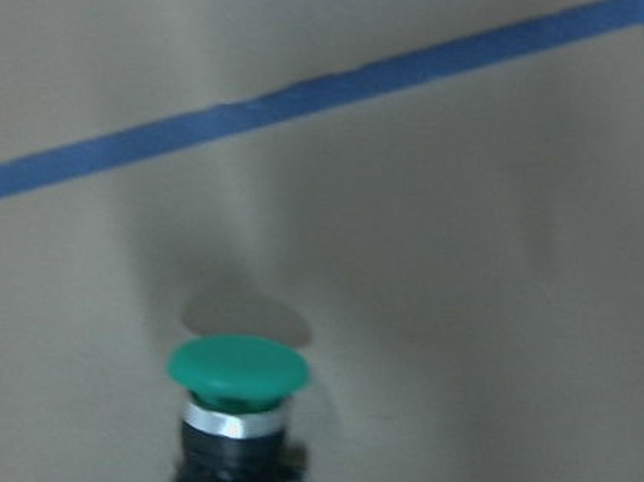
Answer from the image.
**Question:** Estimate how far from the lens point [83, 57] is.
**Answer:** ~214 mm

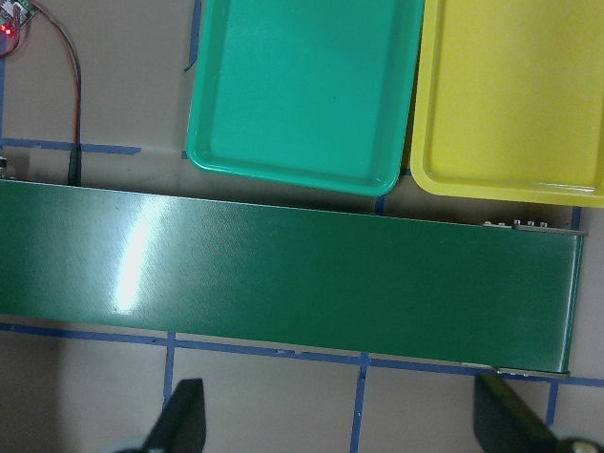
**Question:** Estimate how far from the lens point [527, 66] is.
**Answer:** ~526 mm

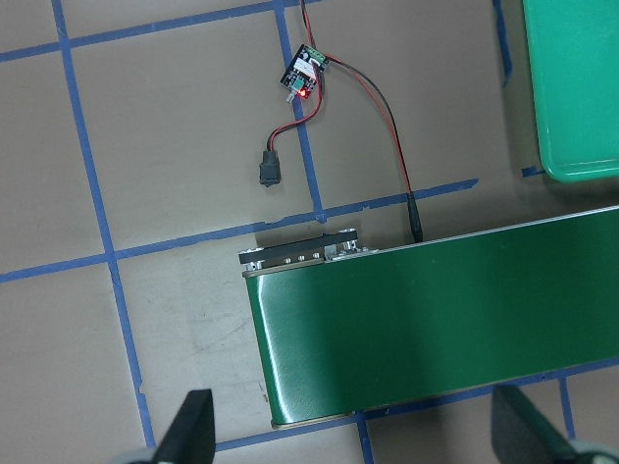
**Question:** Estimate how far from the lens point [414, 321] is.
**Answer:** ~445 mm

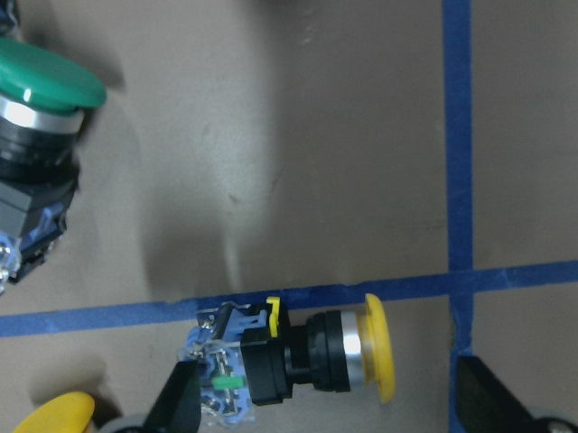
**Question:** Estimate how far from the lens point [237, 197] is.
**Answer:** ~162 mm

